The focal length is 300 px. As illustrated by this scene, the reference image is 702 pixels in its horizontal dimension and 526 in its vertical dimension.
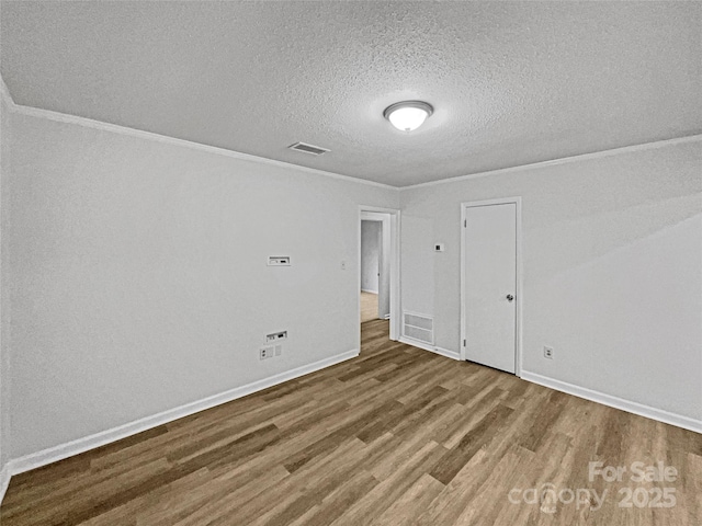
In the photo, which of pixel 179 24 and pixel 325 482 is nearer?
pixel 179 24

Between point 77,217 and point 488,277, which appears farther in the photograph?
point 488,277

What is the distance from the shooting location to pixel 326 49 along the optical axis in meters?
1.51

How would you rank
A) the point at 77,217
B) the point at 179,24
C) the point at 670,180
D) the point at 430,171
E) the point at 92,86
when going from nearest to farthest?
the point at 179,24, the point at 92,86, the point at 77,217, the point at 670,180, the point at 430,171

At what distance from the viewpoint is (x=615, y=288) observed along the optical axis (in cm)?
304

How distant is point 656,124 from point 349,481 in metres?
3.58

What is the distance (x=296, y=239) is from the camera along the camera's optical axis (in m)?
3.72

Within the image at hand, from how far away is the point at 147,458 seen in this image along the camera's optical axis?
2.29m

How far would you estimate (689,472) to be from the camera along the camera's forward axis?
7.04ft

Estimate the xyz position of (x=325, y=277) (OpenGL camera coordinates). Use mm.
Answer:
(-348, -200, -4047)

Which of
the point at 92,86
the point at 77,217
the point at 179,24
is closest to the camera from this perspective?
the point at 179,24

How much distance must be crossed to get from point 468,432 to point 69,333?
3.34 metres

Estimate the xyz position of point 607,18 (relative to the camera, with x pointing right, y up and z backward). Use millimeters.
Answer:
(1101, 1054, -1288)

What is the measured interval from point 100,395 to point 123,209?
1.53 m

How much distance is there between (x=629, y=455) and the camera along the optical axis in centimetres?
232

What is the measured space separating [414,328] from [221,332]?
119 inches

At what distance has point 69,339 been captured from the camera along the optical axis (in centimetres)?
230

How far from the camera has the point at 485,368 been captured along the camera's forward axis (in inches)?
156

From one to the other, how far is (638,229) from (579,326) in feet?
3.66

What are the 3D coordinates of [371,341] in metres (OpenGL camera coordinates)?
(0.35, -1.35, -5.17)

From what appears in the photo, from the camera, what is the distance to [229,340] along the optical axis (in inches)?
125

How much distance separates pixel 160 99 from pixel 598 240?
4118 millimetres
